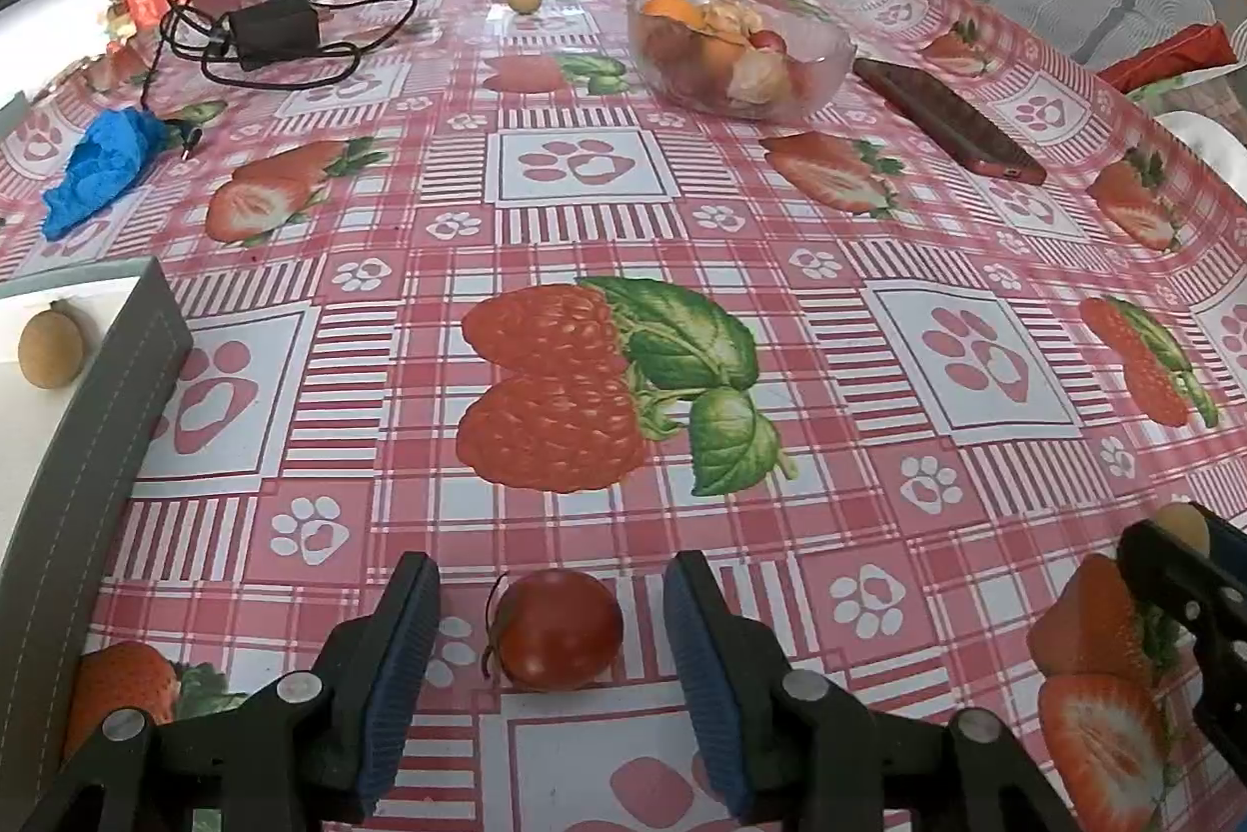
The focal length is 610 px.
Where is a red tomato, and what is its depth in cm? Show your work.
Position in the image: (558, 627)
Edge pixels: (485, 626), (623, 633)
Size in pixels = √((623 - 485)² + (633 - 626)²) = 138 px
True size ≈ 2.5 cm
Distance from the camera = focal length × true size / size in pixels = 610 × 2.5 / 138 = 11.1 cm
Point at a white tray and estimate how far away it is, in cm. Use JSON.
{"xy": [96, 435], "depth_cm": 12.3}
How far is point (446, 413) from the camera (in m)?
0.157
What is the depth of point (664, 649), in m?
0.117
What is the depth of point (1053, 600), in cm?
11.5
